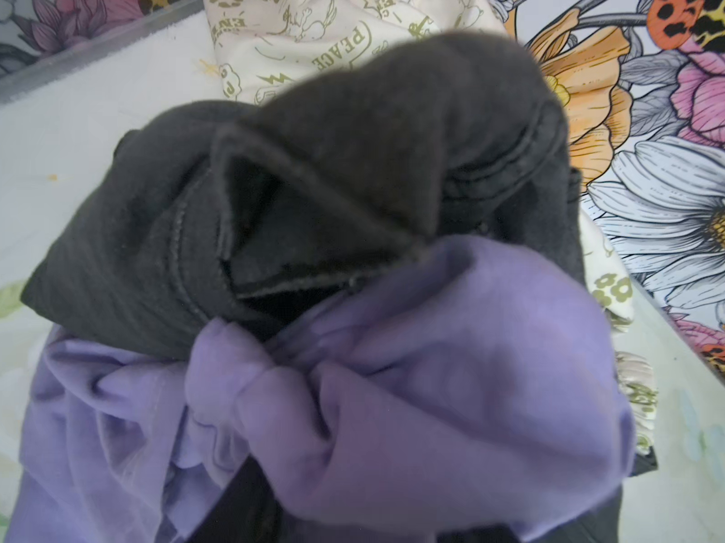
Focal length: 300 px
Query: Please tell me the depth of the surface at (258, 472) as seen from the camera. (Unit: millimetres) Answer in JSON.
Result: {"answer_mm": 74}
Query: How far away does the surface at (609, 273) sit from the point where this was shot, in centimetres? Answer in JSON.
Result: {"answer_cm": 20.9}
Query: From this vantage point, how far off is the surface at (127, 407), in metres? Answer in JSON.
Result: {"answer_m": 0.131}
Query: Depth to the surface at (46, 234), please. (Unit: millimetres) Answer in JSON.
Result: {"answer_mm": 192}
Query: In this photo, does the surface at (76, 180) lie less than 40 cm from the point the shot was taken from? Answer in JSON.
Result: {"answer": true}
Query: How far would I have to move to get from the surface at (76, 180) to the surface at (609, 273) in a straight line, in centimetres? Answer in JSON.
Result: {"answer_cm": 37.0}
